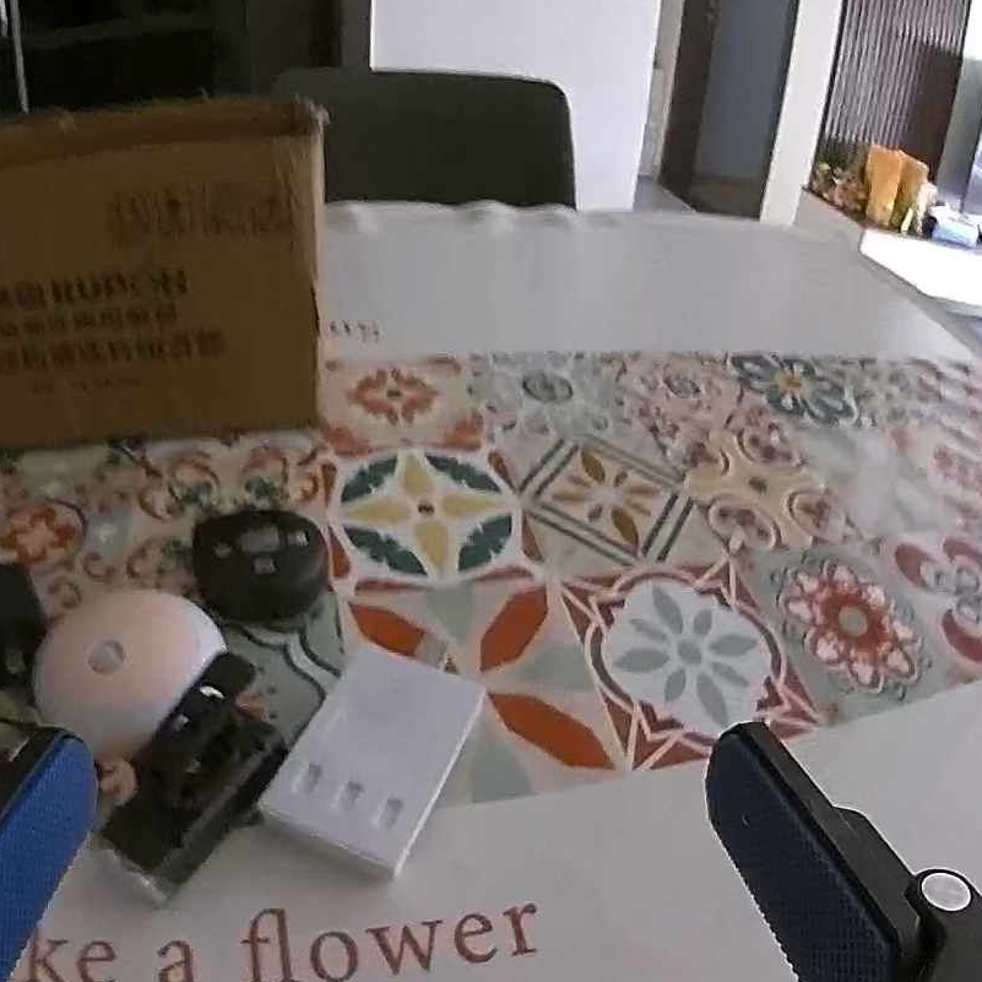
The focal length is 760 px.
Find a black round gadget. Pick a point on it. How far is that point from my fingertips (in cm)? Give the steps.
Where the fingertips would meet: pixel (405, 725), depth ≈ 12.9 cm
Black round gadget: pixel (260, 557), depth ≈ 28.4 cm
Forward = object depth - fingertip depth = 28.4 - 12.9 = 15.5 cm
Right of the fingertips ≈ -5.4 cm
Down from the fingertips ≈ -2.1 cm
Total distance = √(forward² + right² + down²) = √(15.5² + (-5.4)² + (-2.1)²) = 16.5 cm
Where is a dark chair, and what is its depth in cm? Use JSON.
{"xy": [450, 140], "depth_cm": 79.8}
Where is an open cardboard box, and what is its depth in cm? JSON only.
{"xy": [95, 287], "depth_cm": 31.1}
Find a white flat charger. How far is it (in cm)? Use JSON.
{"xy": [376, 759], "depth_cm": 23.1}
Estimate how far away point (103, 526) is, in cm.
33.0
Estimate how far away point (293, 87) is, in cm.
76.7
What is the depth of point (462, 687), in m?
0.252
